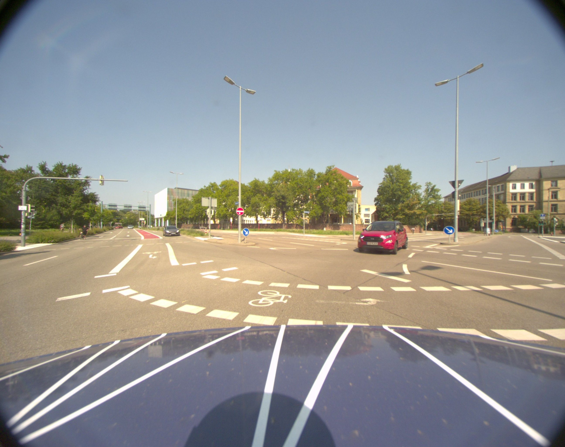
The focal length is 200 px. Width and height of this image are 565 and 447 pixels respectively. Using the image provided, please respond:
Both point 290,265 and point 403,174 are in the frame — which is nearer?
point 290,265

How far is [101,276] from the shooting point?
676cm

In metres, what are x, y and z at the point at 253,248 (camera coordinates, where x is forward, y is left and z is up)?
(13.83, 2.13, -1.55)

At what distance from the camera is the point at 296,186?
55.5 m

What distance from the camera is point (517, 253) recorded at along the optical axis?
36.3 feet

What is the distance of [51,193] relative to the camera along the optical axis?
5138 cm

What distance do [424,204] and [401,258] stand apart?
64.2 metres

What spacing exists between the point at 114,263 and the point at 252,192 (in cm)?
5678

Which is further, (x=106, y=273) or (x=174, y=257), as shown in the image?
(x=174, y=257)

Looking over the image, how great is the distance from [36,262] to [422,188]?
77615 millimetres

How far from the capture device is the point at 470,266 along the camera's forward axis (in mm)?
7623

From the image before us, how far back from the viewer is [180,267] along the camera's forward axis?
25.8ft

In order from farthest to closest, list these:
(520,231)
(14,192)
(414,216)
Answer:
(520,231) > (414,216) > (14,192)

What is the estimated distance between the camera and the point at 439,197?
5796cm

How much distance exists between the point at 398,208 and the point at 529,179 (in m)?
54.8

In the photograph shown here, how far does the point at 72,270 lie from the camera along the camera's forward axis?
7643 mm

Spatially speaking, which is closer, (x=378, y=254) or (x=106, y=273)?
(x=106, y=273)

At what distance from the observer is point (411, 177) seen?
209 ft

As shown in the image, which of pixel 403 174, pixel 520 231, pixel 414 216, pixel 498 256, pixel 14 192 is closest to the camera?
pixel 498 256

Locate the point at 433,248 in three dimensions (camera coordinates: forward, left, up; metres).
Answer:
(13.04, -9.87, -1.48)

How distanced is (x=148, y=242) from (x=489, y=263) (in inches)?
933

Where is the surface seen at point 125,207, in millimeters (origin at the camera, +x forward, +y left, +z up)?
(55889, 44645, 5177)

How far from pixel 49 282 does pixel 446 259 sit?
1482 cm
